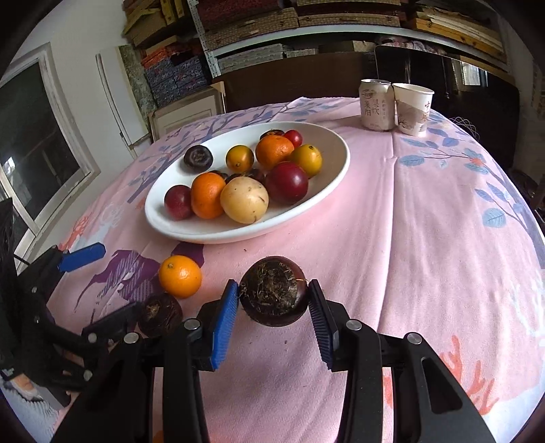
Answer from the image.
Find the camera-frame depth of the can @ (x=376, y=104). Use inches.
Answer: 10.5 inches
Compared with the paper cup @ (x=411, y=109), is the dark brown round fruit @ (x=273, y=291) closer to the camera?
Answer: Yes
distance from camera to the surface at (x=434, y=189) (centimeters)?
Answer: 17.4 centimeters
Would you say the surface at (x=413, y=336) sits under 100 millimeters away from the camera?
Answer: Yes
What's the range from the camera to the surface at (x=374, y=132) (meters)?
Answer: 0.301 meters
